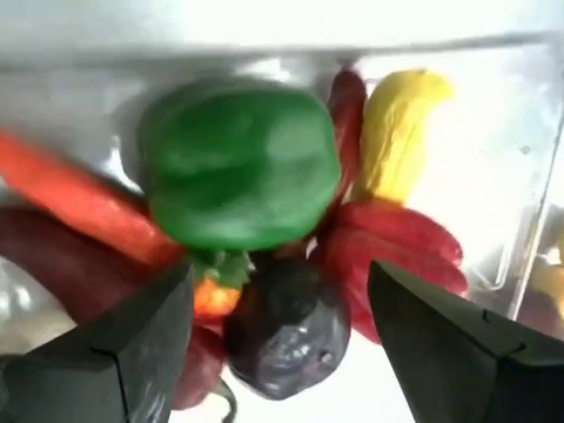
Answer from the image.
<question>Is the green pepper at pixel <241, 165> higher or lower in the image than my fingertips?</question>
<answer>Higher</answer>
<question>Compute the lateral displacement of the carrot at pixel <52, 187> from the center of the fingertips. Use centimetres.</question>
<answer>9.2 cm left</answer>
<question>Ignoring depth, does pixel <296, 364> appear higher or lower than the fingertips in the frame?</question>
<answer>Lower</answer>
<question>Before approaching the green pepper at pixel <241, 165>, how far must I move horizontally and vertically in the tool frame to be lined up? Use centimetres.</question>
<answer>1.1 cm left, then 2.0 cm up</answer>
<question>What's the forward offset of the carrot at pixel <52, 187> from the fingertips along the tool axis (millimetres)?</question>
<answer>About 60 mm</answer>
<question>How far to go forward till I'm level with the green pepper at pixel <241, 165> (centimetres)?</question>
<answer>About 5.6 cm</answer>
